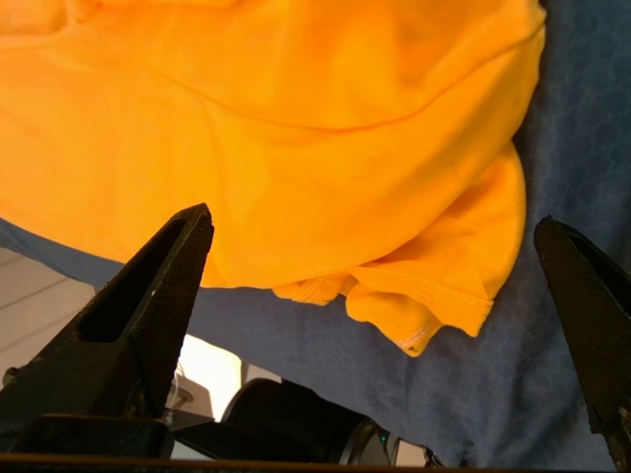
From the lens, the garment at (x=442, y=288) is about 13.8cm away.
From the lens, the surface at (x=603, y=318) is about 8.4cm away.
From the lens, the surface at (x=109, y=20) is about 18.6cm away.
